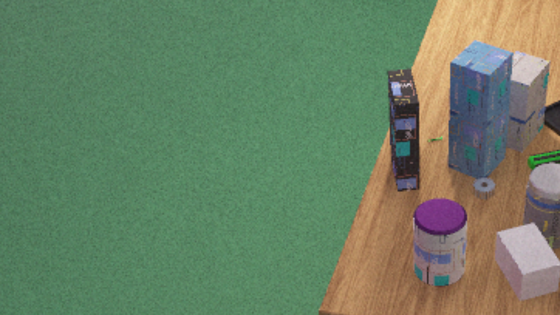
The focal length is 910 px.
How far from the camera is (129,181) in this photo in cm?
270.0

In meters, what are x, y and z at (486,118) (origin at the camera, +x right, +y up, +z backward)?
(0.311, 0.060, -1.354)

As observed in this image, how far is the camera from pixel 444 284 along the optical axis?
126.3 centimetres

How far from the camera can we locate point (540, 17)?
1.793 m

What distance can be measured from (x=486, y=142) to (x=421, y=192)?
13.0cm

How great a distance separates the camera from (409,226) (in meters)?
1.373

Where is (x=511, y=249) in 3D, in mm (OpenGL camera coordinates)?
(321, -127, -1235)

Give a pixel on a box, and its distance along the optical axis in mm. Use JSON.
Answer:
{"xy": [528, 261], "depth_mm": 1213}

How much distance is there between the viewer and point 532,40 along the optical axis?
173.2 centimetres

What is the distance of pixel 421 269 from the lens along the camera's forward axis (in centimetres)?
126.2

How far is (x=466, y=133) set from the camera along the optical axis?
1400 mm

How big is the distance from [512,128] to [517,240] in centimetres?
27.4

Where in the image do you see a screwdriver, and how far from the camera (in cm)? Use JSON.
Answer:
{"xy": [557, 156], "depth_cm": 143.1}

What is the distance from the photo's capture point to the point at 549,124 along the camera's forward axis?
4.970 ft
